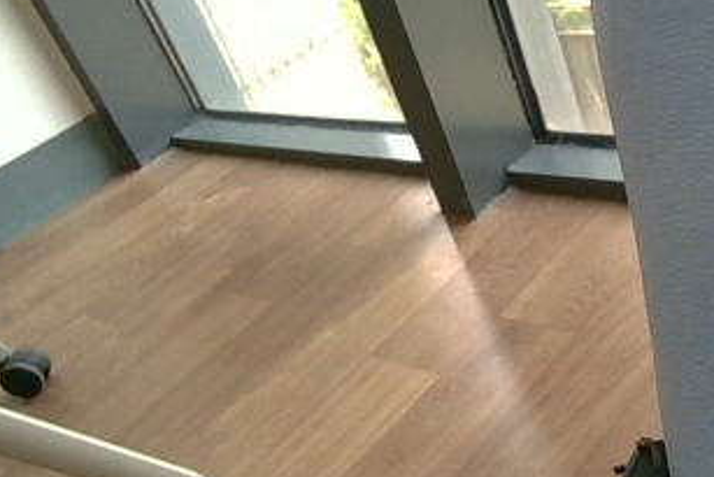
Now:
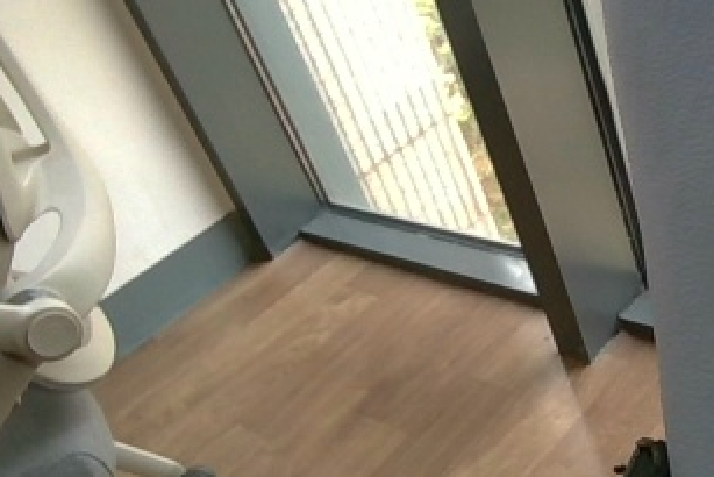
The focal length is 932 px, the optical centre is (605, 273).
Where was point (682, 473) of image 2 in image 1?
on the gripper
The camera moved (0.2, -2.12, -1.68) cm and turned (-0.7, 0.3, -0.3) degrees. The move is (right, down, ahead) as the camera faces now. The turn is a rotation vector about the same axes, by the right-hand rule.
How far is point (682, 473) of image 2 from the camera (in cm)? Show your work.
Match in image 1: it moves with the camera, so can't triangulate
Depth ≈ 8.7 cm
